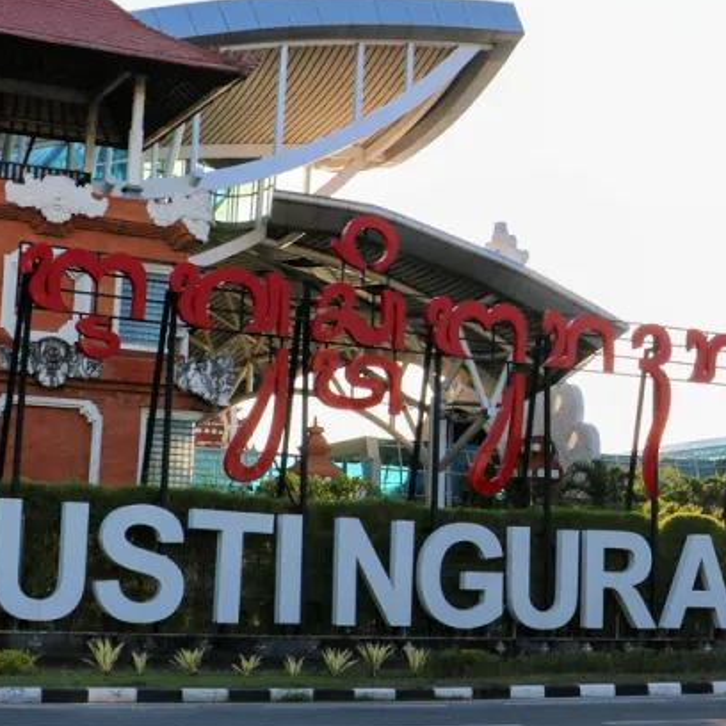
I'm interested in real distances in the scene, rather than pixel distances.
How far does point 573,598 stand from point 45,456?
10758 millimetres

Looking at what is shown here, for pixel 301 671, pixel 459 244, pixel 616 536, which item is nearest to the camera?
pixel 301 671

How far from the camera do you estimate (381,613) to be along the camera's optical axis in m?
27.0

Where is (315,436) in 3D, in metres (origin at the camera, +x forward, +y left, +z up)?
(56.08, 1.56, -2.44)

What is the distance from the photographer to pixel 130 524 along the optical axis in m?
24.9

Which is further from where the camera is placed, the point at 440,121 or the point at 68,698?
the point at 440,121

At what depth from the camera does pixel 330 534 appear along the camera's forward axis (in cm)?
2685

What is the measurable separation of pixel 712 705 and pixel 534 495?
29.0 meters

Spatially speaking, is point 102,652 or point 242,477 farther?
point 242,477

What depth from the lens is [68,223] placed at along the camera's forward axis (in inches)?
1314

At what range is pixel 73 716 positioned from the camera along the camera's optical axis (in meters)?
17.4

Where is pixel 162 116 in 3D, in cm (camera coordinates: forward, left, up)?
(3722, 447, 550)

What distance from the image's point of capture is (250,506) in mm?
26315

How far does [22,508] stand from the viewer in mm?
24270

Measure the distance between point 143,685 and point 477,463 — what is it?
978 cm

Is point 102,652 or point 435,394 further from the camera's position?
point 435,394

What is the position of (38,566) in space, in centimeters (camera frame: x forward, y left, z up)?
(2461, 468, -292)

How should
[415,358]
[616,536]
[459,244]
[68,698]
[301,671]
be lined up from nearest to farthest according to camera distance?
[68,698]
[301,671]
[616,536]
[459,244]
[415,358]

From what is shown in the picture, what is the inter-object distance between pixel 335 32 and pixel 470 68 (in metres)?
4.66

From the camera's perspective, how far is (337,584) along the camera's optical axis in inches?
1034

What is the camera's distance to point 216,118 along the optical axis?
148 feet

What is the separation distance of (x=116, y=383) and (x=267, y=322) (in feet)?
23.1

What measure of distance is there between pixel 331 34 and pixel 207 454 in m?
11.2
